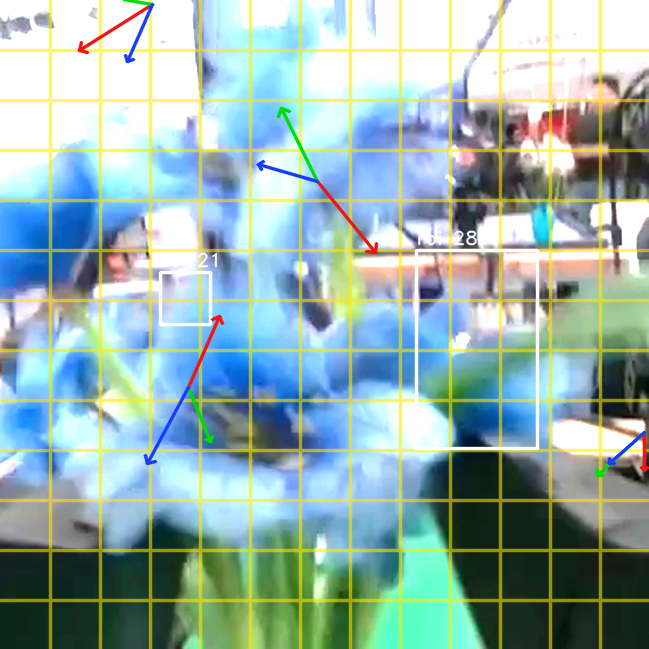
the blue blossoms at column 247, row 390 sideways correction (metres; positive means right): -0.01
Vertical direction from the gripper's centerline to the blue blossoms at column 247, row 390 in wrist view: up
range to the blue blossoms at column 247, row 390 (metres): 0.08
